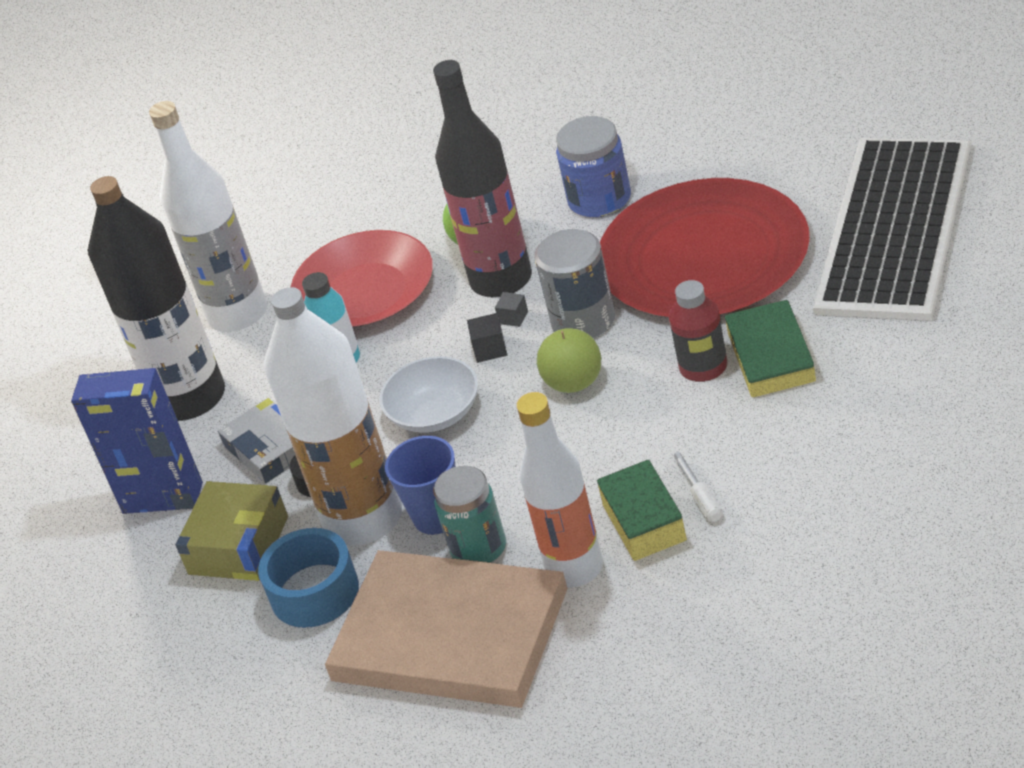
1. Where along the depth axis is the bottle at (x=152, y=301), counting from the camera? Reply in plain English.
Maybe 239 centimeters.
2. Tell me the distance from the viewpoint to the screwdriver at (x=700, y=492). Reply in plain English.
Roughly 225 centimeters.
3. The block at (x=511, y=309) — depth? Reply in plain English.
The camera is 250 centimeters from the block at (x=511, y=309).
